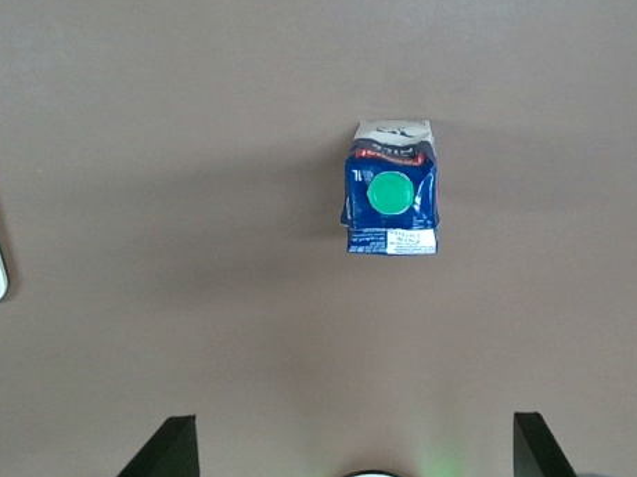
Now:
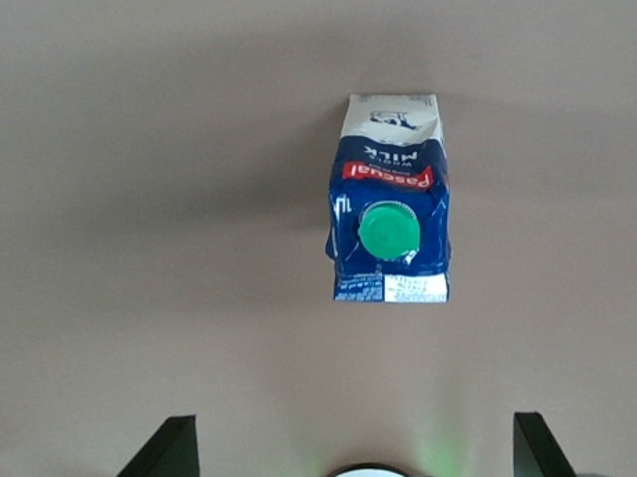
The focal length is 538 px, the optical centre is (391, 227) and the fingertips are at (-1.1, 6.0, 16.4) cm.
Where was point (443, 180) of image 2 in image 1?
[432, 160]
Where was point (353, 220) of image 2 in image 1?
[363, 186]
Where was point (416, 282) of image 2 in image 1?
[411, 236]
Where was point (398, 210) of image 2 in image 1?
[397, 177]
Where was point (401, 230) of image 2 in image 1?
[399, 190]
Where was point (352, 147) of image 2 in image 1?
[362, 144]
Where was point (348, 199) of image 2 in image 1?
[359, 171]
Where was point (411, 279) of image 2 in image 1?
[408, 233]
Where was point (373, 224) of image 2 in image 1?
[378, 187]
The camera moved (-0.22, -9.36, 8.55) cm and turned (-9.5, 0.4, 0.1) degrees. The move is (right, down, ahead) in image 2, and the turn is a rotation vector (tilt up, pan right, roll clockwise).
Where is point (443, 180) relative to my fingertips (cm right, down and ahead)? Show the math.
Match in image 1: (432, 160)
Lens distortion: small
With the camera's turn undone = (432, 160) rotated by (9.5, -0.4, -0.1) degrees = (429, 67)
Parallax in y = 67 − 180 = -113 px
Pixels from centre = 67 − 227 = -160 px
Depth = (focal length × move down − pixels from centre × move ahead) ÷ parallax = (538 × (-9.36) − (-160) × 8.55) ÷ (-113) = (-5035.68 − (-1368)) ÷ (-113) = -3667.68 ÷ (-113) = 32.5 cm
Right of the camera = (x − centre x) × depth ÷ focal length = (443 − 391) × 32.5 ÷ 538 = 3.1 cm
Down from the camera = (y − centre y) × depth ÷ focal length = (180 − 227) × 32.5 ÷ 538 = -2.8 cm
Offset = (right, down, depth) − fingertips = (3.1, -2.8, 32.5) − (-1.1, 6.0, 16.4) = (4.2, -8.8, 16.1) cm
Would closing now pinch that exact spot? no
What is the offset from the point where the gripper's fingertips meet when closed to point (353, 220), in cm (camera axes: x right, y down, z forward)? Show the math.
Match in image 1: (363, 186)
Lens distortion: small
With the camera's turn undone = (363, 186) rotated by (9.5, -0.4, -0.1) degrees = (358, 94)
Parallax in y = 94 − 220 = -126 px
Pixels from centre = 94 − 227 = -133 px
Depth = (focal length × move down − pixels from centre × move ahead) ÷ parallax = (538 × (-9.36) − (-133) × 8.55) ÷ (-126) = (-5035.68 − (-1137.15)) ÷ (-126) = -3898.53 ÷ (-126) = 30.9 cm
Right of the camera = (x − centre x) × depth ÷ focal length = (353 − 391) × 30.9 ÷ 538 = -2.2 cm
Down from the camera = (y − centre y) × depth ÷ focal length = (220 − 227) × 30.9 ÷ 538 = -0.4 cm
Offset = (right, down, depth) − fingertips = (-2.2, -0.4, 30.9) − (-1.1, 6.0, 16.4) = (-1.1, -6.4, 14.5) cm
Would closing now pinch that exact spot? no
